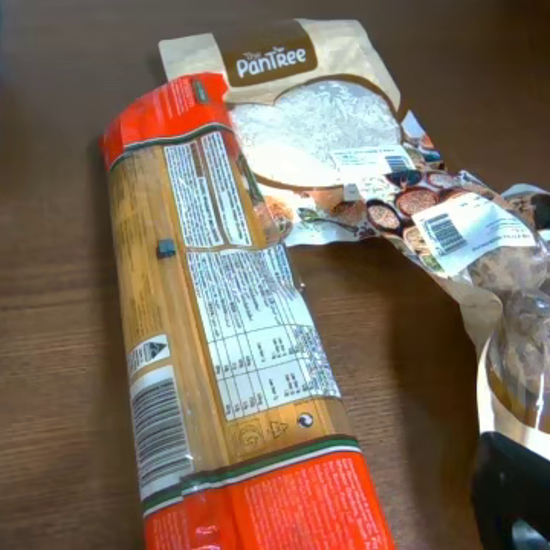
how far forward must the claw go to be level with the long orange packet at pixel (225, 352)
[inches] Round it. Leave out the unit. 4
